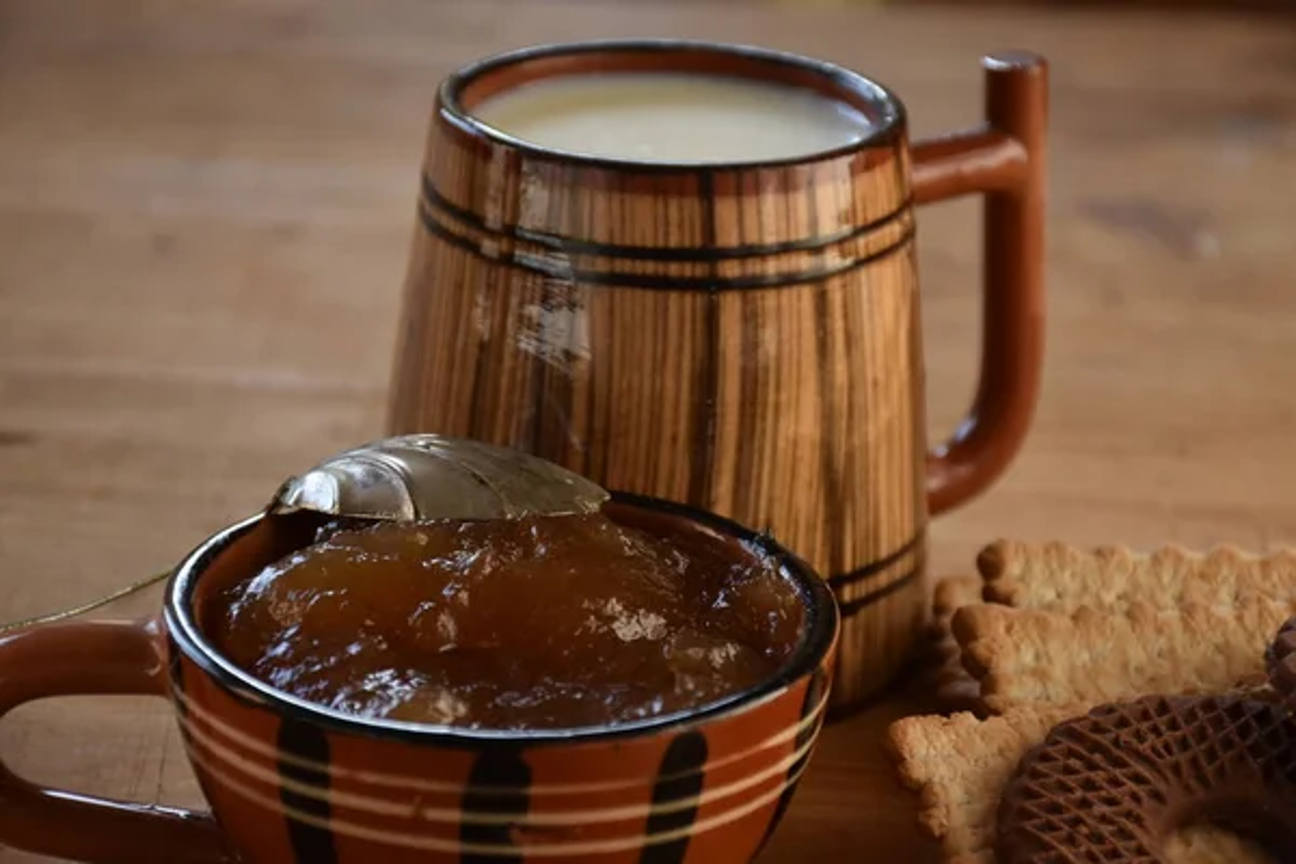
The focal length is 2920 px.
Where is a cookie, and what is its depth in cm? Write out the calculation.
Position in the image: (1113, 651)
Endpoints: (966, 659), (1294, 608)
Span in pixels = sqrt((1294 - 966)^2 + (659 - 608)^2) = 332 px
True span: about 5.8 cm
Distance = focal length * true span / span in pixels = 2920 * 5.8 / 332 = 51.0 cm
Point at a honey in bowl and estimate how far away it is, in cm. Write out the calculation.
Position in the image: (513, 623)
Endpoints: (206, 623), (802, 623)
Span in pixels = 802 - 206 = 596 px
True span: about 9.0 cm
Distance = focal length * true span / span in pixels = 2920 * 9.0 / 596 = 44.1 cm
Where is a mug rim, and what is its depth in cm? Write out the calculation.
Position in the image: (480, 737)
Endpoints: (176, 646), (837, 633)
Span in pixels = sqrt((837 - 176)^2 + (646 - 633)^2) = 661 px
True span: about 9.8 cm
Distance = focal length * true span / span in pixels = 2920 * 9.8 / 661 = 43.3 cm
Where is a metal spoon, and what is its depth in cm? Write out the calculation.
Position in the image: (435, 482)
Endpoints: (279, 487), (608, 495)
Span in pixels = sqrt((608 - 279)^2 + (495 - 487)^2) = 329 px
True span: about 5.2 cm
Distance = focal length * true span / span in pixels = 2920 * 5.2 / 329 = 46.2 cm
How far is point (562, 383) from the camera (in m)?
0.504
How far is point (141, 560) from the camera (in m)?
0.581
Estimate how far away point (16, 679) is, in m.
0.449
